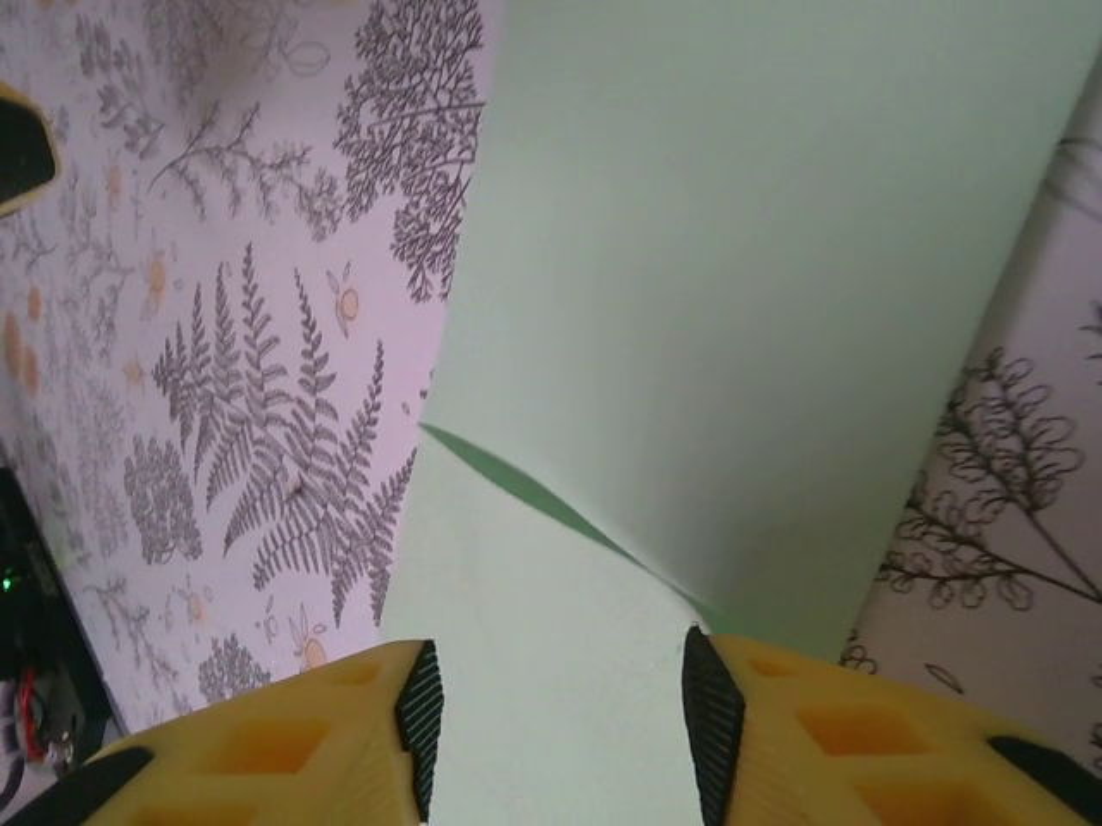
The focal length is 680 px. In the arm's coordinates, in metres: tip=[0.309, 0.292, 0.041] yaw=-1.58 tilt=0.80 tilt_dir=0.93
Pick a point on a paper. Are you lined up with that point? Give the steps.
Paper: at (741, 258)
Going straight down, the gripper lands at: (666, 618)
Gap right in the image: about 0.015 m
Gap up in the image: about 0.059 m
Image right, in the arm's axes = (cos(yaw), sin(yaw)) = (cos(-1.58), sin(-1.58)) = (-0.009, -1.000)
Image up, in the arm's axes = (-sin(yaw), cos(yaw)) = (1.000, -0.009)
Move = gap right * image right + gap up * image up = 0.015 * (-0.009, -1.000) + 0.059 * (1.000, -0.009) = (0.059, -0.016) m
New position = tip + move = (0.309, 0.292) + (0.059, -0.016) = (0.368, 0.276) m
Length of the move = sqrt(0.059^2 + (-0.016)^2) = 0.061 m
Lined up (within 0.02 m)? 0.061 >= 0.02, so no
